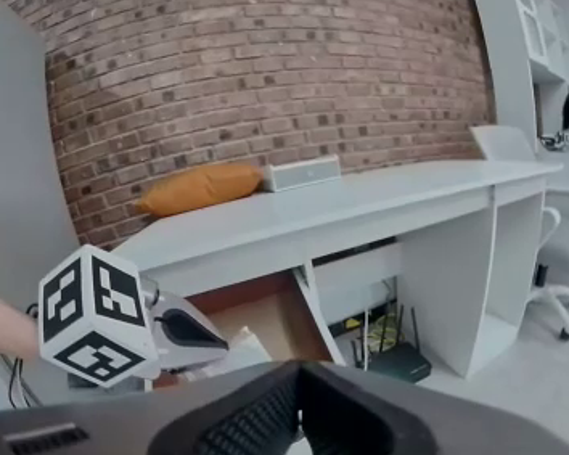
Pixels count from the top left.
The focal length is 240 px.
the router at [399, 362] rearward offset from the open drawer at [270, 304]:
27.0 cm
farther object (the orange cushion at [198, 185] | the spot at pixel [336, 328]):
the spot at pixel [336, 328]
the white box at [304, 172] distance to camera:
75.9 cm
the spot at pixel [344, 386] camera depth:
7.7 cm
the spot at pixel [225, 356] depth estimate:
28.4 cm
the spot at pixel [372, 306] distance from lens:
108.9 cm
